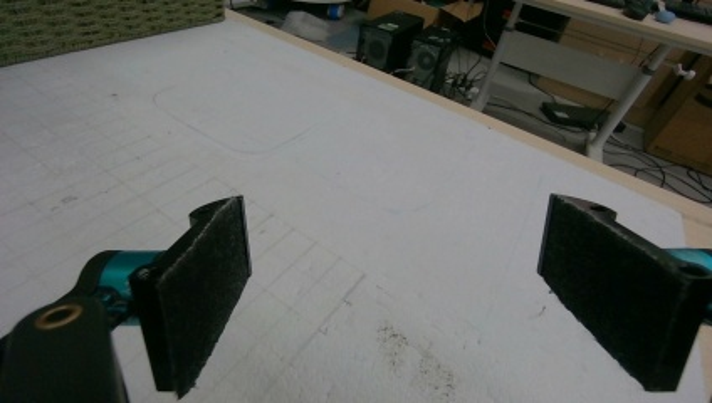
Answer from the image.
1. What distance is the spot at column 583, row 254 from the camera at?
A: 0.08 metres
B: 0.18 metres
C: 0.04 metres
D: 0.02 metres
A
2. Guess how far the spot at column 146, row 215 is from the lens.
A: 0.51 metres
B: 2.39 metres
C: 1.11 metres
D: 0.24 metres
D
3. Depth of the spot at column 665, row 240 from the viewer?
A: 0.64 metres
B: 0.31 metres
B
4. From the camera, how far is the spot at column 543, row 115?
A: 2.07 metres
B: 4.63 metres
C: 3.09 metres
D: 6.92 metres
A
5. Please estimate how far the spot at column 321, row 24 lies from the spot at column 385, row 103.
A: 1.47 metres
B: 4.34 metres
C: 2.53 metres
C
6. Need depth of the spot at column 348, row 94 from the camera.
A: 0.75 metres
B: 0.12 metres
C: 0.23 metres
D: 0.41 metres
D
